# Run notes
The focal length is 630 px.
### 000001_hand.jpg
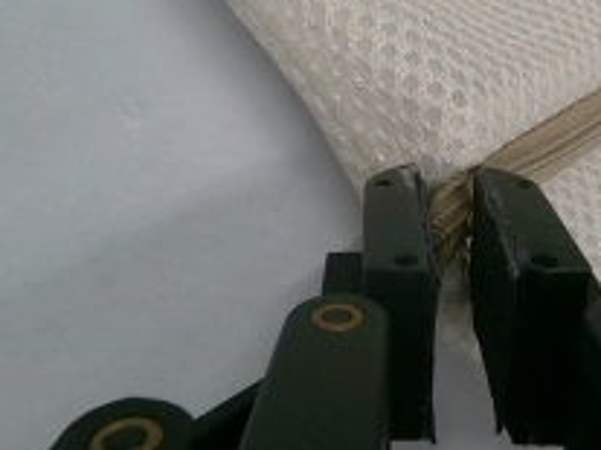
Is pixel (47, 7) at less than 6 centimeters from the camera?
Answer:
No
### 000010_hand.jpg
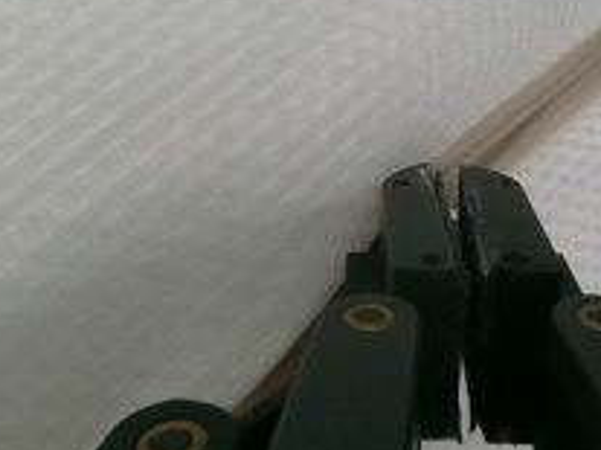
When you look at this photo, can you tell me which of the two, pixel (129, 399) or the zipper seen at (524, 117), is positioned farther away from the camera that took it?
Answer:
zipper seen at (524, 117)
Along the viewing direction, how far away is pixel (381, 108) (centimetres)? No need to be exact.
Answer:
10
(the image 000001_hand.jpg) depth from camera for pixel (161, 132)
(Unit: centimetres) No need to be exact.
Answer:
12
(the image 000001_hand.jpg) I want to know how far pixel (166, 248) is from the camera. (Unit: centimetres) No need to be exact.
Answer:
11
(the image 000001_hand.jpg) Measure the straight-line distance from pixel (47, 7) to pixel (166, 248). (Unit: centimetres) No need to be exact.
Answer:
5
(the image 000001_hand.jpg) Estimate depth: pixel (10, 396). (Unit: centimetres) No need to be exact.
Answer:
10
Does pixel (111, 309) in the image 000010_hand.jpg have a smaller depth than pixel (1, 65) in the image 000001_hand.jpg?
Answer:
Yes
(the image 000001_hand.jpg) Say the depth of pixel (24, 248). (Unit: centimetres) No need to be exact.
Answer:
11
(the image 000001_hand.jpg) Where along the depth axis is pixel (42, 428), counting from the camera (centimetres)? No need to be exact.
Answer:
10
